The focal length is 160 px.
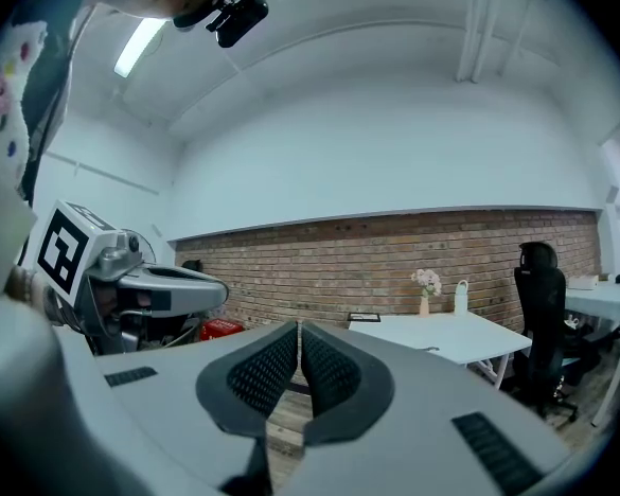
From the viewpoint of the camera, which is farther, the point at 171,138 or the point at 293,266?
the point at 171,138

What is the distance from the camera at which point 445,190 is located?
2.723ft

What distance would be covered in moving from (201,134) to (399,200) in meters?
2.802

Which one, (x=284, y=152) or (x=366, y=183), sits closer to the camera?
(x=366, y=183)

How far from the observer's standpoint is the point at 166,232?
1.752 meters

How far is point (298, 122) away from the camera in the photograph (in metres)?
1.247

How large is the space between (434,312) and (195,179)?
8.928 feet

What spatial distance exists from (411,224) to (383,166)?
0.437m

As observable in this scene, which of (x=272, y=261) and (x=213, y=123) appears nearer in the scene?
(x=272, y=261)

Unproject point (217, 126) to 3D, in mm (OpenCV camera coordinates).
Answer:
(-1273, -1702, 1712)

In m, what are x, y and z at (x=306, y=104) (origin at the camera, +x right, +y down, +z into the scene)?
(-0.016, -1.406, 1.253)

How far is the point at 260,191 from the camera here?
4.152 feet

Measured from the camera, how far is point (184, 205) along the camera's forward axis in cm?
165.9

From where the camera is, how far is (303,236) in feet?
4.090

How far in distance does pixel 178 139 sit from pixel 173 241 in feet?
5.876

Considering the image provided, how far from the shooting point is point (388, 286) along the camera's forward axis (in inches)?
39.63

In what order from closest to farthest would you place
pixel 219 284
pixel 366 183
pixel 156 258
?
pixel 219 284, pixel 366 183, pixel 156 258

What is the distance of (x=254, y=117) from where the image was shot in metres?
1.466

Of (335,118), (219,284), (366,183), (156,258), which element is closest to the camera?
(219,284)

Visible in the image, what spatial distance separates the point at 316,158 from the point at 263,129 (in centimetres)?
77.7

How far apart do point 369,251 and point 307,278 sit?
0.485m

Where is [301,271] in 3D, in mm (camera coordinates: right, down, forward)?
(-64, 183, 1216)

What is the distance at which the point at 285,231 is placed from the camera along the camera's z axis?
130.5 cm
